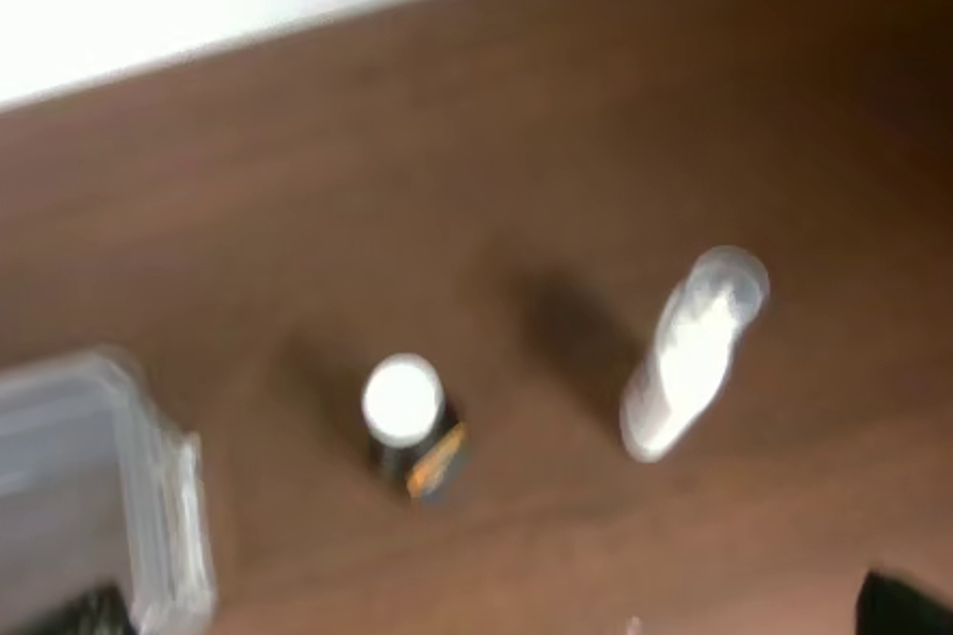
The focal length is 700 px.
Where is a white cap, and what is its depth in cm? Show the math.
Location: (401, 399)
Edge pixels: (381, 442), (423, 359)
Size in the image = √((423 - 381)² + (442 - 359)²) = 93 px
True size ≈ 3.9 cm
Distance from the camera = focal length × true size / size in the image = 700 × 3.9 / 93 = 29.4 cm
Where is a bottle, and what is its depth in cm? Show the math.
Location: (674, 386)
Edge pixels: (655, 338), (726, 373)
Size in the image = √((726 - 655)² + (373 - 338)²) = 79 px
True size ≈ 3.6 cm
Distance from the camera = focal length × true size / size in the image = 700 × 3.6 / 79 = 31.9 cm
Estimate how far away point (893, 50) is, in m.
0.503
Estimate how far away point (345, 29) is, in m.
0.534
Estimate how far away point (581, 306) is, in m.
0.432
